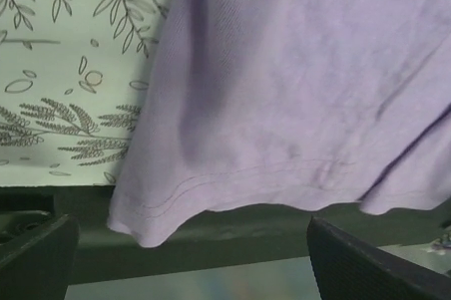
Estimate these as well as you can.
Distance from the claw tips to the lavender cloth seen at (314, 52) is estimated at 8.2cm.
